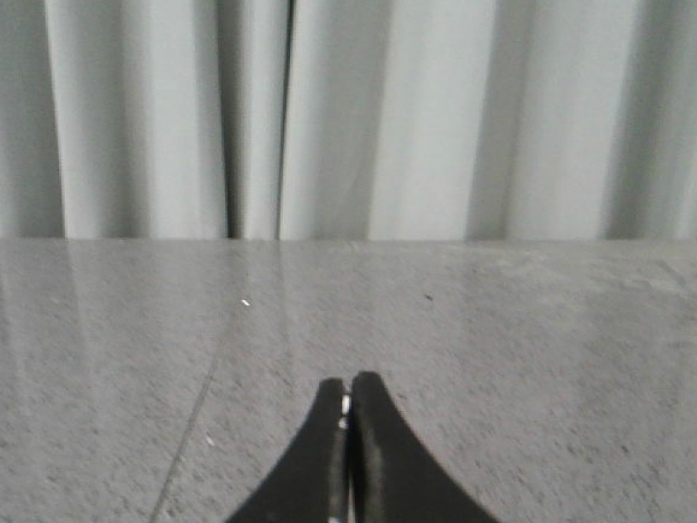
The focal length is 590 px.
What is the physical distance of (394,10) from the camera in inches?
25.28

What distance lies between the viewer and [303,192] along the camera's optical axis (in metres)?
0.686

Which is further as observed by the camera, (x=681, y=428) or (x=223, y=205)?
(x=223, y=205)

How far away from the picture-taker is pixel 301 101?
0.645m

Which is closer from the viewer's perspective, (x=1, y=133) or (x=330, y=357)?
(x=330, y=357)

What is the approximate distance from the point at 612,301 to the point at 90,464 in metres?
0.434

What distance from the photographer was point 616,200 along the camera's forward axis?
72.2 centimetres

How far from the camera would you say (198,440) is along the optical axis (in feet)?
1.054

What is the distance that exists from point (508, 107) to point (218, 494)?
1.806 ft

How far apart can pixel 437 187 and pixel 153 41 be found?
353 millimetres

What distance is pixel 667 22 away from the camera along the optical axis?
2.160 feet

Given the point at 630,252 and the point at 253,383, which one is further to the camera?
the point at 630,252

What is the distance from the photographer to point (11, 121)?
68.9 cm

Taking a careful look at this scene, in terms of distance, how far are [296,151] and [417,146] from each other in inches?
5.51

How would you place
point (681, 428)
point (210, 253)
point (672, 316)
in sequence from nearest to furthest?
point (681, 428), point (672, 316), point (210, 253)

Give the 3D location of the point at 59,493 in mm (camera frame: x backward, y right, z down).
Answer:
(-280, -135, 108)

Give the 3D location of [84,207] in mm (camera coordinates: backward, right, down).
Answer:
(-710, -315, -64)

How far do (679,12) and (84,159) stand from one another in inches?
27.07

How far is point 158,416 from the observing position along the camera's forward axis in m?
0.342

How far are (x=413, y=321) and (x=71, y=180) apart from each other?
45.9 cm

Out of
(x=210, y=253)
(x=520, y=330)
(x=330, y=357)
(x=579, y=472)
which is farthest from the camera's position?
(x=210, y=253)

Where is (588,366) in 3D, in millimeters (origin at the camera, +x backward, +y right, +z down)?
(-410, 164, 72)

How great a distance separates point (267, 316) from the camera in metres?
0.484
